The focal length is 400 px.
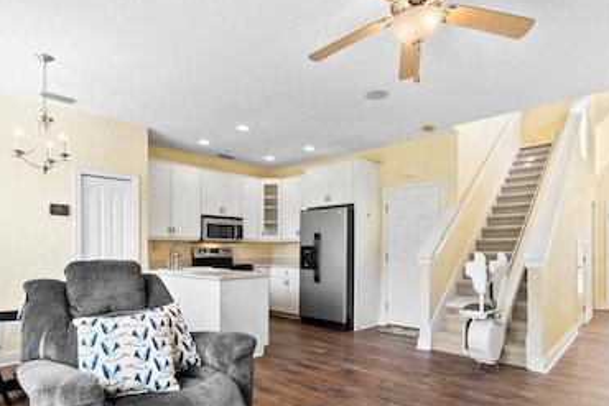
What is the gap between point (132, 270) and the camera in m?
2.28

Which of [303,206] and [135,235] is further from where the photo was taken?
[303,206]

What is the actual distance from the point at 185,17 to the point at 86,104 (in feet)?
6.61

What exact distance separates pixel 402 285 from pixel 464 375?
2.21m

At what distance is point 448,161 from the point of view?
211 inches

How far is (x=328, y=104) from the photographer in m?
4.25

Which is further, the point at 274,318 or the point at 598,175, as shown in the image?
the point at 598,175

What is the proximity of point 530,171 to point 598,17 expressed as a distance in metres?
4.13

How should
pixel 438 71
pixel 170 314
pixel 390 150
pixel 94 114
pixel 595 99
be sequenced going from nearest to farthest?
1. pixel 170 314
2. pixel 438 71
3. pixel 94 114
4. pixel 390 150
5. pixel 595 99

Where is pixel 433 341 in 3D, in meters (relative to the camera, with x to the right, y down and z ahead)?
(1.47, 1.59, 4.34)

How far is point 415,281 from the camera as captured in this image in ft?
17.9

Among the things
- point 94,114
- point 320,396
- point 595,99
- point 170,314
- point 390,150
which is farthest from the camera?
point 595,99

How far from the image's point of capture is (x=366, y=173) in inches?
231

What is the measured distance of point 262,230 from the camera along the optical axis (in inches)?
266

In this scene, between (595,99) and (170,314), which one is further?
(595,99)

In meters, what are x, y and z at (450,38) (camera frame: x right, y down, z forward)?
(1.03, -1.12, 3.01)

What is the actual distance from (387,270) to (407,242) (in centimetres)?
51

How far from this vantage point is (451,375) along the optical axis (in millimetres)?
3387

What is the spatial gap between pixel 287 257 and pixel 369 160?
88.4 inches

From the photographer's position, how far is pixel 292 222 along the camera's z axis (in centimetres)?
657

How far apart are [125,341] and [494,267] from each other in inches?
138

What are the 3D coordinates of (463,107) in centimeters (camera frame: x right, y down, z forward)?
(166, -95, 435)

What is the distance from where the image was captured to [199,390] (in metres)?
1.67
